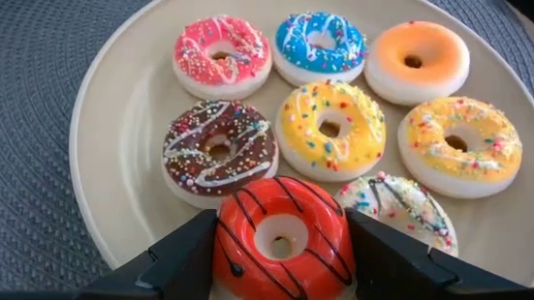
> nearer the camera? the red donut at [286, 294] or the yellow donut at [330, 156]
the red donut
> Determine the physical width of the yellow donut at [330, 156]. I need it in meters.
0.047 m
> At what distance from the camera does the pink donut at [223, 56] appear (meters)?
0.157 m
